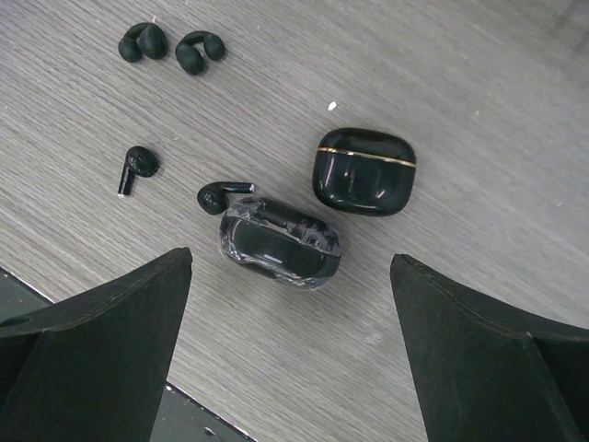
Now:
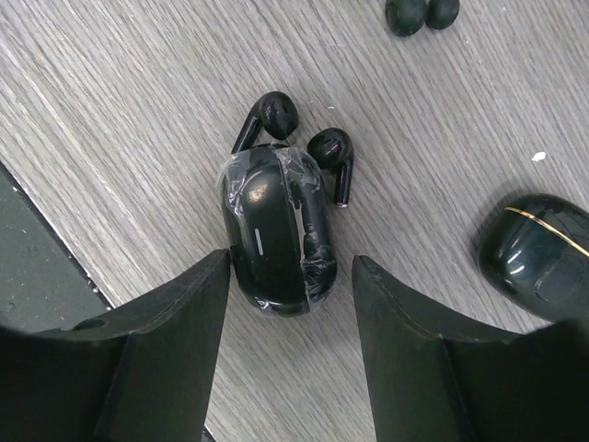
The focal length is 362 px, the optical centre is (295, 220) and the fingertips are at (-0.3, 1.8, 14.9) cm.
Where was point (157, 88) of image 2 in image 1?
[66, 175]
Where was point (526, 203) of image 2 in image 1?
[326, 141]
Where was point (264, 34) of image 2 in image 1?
[116, 113]
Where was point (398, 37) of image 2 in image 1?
[199, 75]
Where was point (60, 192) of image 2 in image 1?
[33, 266]
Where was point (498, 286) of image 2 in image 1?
[334, 207]
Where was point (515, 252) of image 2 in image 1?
[327, 179]
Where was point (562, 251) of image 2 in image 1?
[356, 165]
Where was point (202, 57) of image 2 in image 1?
[85, 144]
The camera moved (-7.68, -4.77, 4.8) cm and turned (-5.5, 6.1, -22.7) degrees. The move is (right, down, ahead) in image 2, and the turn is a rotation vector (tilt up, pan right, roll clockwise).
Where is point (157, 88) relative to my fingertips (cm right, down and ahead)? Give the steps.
Same point in image 1: (66, 175)
Lens distortion: small
Without the rotation = (66, 175) rotated by (5.5, -6.1, 22.7) degrees = (48, 32)
Parallax in x = 48 - 157 = -109 px
Pixels from centre = 48 - 295 = -247 px
Depth = (focal length * move right - pixels from centre * move ahead) / parallax = (362 * (-7.68) - (-247) * 4.8) / (-109) = (-2780.16 - (-1185.6)) / (-109) = -1594.56 / (-109) = 14.6 cm
Right of the camera = (x - centre x) * depth / focal length = (157 - 295) * 14.6 / 362 = -5.6 cm
Down from the camera = (y - centre y) * depth / focal length = (88 - 220) * 14.6 / 362 = -5.3 cm
From the fingertips = (right, down, depth) - fingertips = (-5.6, -5.3, 14.6) - (-0.3, 1.8, 14.9) = (-5.3, -7.1, -0.3) cm
Would closing now pinch that exact spot? no
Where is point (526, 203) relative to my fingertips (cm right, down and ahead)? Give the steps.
Same point in image 1: (326, 141)
Lens distortion: small
Without the rotation = (326, 141) rotated by (5.5, -6.1, 22.7) degrees = (324, 116)
Parallax in x = 324 - 526 = -202 px
Pixels from centre = 324 - 295 = 29 px
Depth = (focal length * move right - pixels from centre * move ahead) / parallax = (362 * (-7.68) - 29 * 4.8) / (-202) = (-2780.16 - 139.2) / (-202) = -2919.36 / (-202) = 14.5 cm
Right of the camera = (x - centre x) * depth / focal length = (526 - 295) * 14.5 / 362 = 9.3 cm
Down from the camera = (y - centre y) * depth / focal length = (203 - 220) * 14.5 / 362 = -0.7 cm
From the fingertips = (right, down, depth) - fingertips = (9.3, -0.7, 14.5) - (-0.3, 1.8, 14.9) = (9.6, -2.5, -0.4) cm
Would closing now pinch that exact spot? no
